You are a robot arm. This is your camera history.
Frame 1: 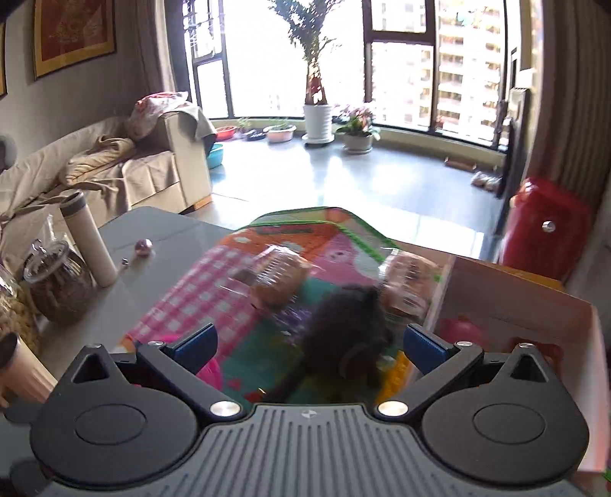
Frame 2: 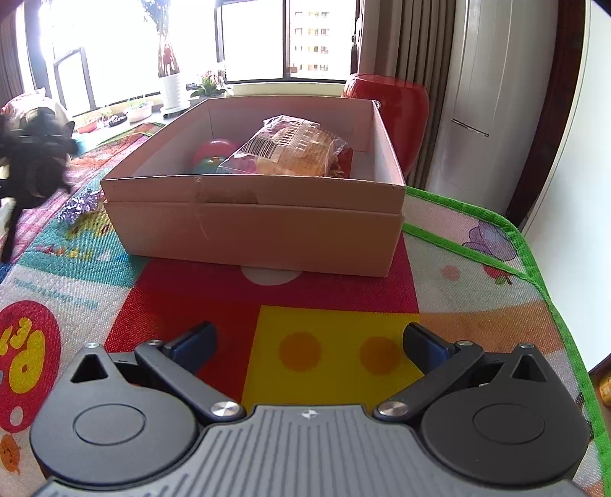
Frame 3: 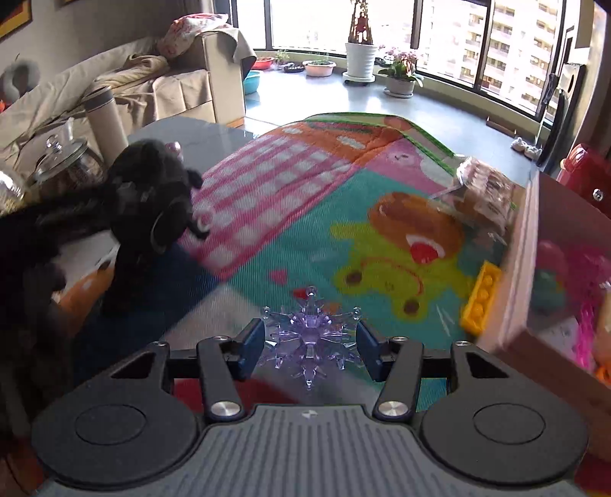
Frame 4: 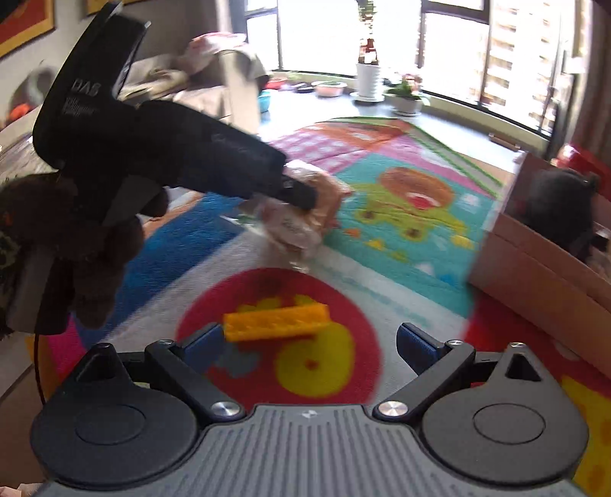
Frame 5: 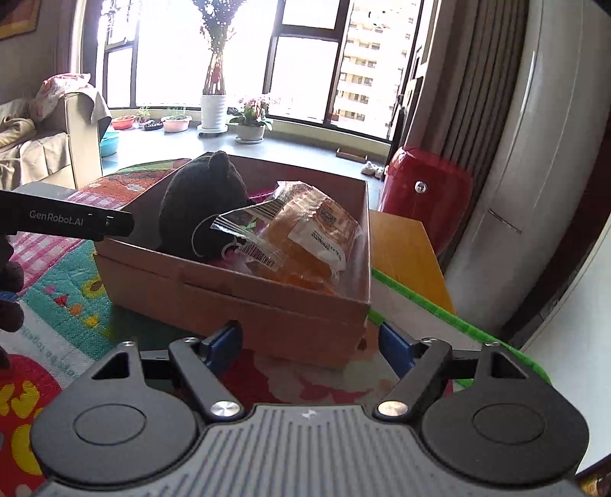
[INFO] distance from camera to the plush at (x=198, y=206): 194 mm
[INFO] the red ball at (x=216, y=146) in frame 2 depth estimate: 258 mm
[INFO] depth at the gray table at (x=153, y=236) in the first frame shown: 709 mm
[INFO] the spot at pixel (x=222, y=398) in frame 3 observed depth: 60 mm
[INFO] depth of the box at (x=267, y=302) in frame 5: 158 mm
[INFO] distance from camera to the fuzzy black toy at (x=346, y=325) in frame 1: 224 mm
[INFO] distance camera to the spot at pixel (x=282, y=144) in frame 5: 2569 mm
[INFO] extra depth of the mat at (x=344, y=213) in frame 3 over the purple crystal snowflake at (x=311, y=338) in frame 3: 76 mm
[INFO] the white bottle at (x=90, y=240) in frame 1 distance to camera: 496 mm
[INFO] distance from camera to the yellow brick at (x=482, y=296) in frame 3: 176 mm
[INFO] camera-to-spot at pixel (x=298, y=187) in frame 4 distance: 197 mm
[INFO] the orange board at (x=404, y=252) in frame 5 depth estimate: 337 mm
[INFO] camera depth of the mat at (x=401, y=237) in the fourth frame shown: 246 mm
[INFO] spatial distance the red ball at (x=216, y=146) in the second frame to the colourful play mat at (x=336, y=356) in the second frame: 225 mm
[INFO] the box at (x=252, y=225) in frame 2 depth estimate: 161 mm
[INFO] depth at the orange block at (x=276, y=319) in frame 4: 177 mm
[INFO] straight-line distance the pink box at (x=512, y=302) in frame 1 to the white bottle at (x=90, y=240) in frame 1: 757 mm
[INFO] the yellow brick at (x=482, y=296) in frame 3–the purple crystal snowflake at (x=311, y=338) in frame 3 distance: 125 mm
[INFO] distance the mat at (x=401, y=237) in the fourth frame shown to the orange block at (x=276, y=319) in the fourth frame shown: 136 mm
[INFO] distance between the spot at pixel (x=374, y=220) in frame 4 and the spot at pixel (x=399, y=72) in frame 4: 2784 mm
